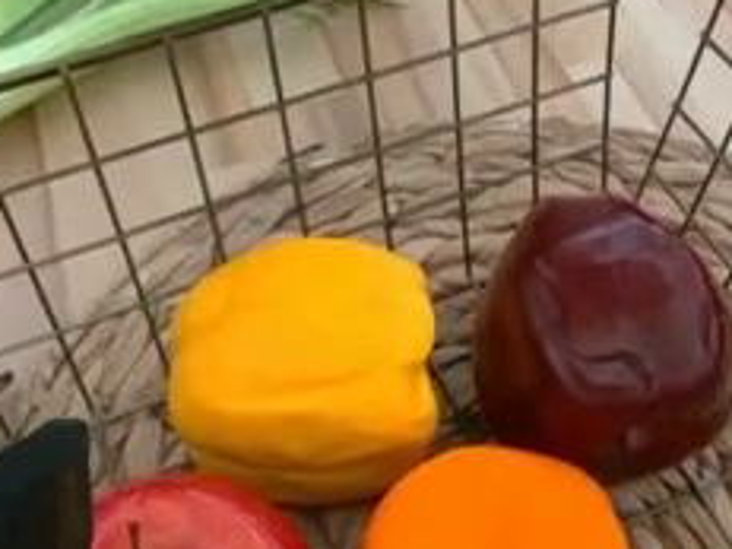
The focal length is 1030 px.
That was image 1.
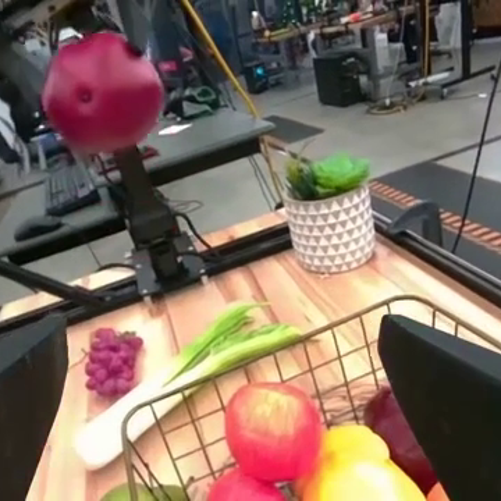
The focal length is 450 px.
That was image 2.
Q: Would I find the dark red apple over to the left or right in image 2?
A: Left.
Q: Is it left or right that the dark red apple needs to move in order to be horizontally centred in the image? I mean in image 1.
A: Left.
